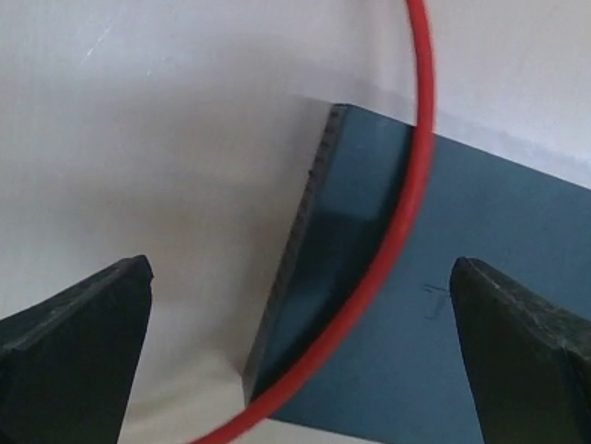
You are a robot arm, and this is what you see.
How far into the scene is pixel (407, 195), counting from the camera?
1) 8.4 centimeters 2) 4.2 centimeters 3) 33.3 centimeters 4) 16.7 centimeters
Answer:
4) 16.7 centimeters
How far into the scene is pixel (180, 138), counting from the camera?
1) 18.5 centimeters 2) 34.6 centimeters
Answer:
1) 18.5 centimeters
How far into the scene is pixel (495, 80), counting from the camera?
1) 31.8 centimeters 2) 11.9 centimeters 3) 52.0 centimeters 4) 19.4 centimeters
Answer:
4) 19.4 centimeters
How far into the scene is pixel (308, 320), counting from the camera?
1) 17.7 centimeters 2) 6.5 centimeters 3) 10.7 centimeters
Answer:
1) 17.7 centimeters
How far into the scene is pixel (362, 348), counting from the camera?
1) 5.9 centimeters 2) 10.4 centimeters 3) 18.1 centimeters
Answer:
3) 18.1 centimeters
How far into the scene is pixel (140, 389), counting from the camera?
1) 9.1 centimeters 2) 43.7 centimeters 3) 19.9 centimeters
Answer:
3) 19.9 centimeters
Is pixel (416, 35) more distant from the camera than 7.5 centimeters?
1) Yes 2) No
Answer:
1) Yes
